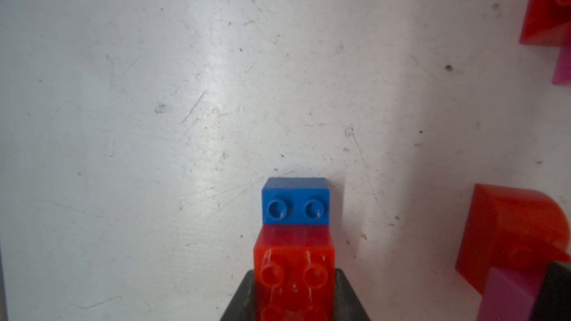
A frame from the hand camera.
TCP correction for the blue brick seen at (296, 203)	0.1cm left, 2.6cm up
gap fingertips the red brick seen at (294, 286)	1.2cm
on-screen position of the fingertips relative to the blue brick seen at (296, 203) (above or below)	below
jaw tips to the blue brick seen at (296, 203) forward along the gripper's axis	1.8cm
